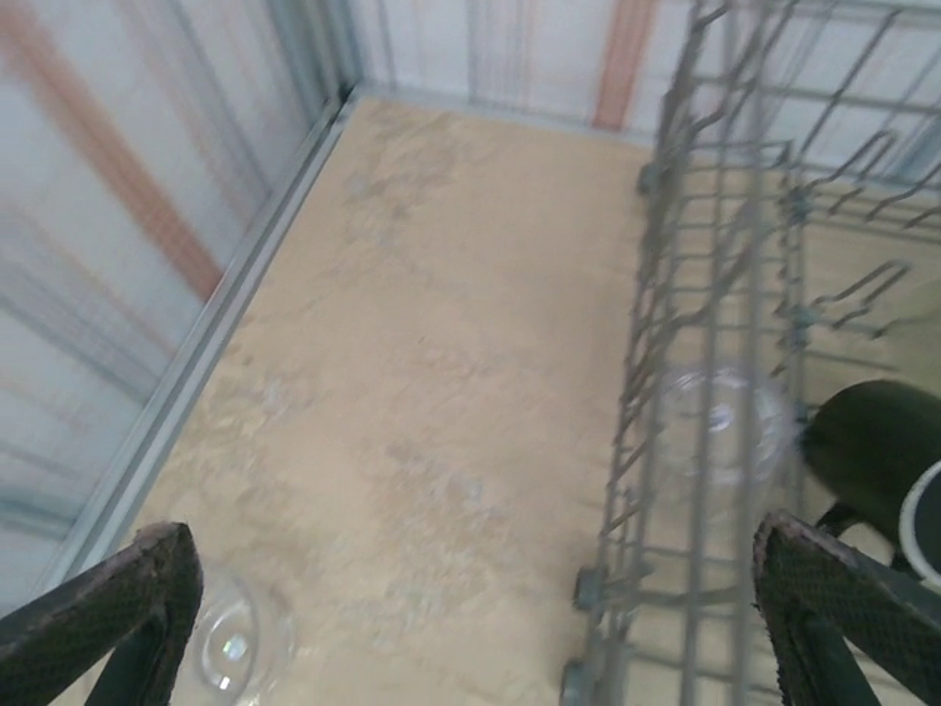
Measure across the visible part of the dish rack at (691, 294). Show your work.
Physical size ~ 17.8 cm
Opposite edges: (630, 336), (885, 375)
Size in the image = sqrt((885 - 630)**2 + (375 - 336)**2) = 258 px
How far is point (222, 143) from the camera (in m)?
0.489
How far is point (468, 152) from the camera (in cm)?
53.6
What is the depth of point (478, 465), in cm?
40.1
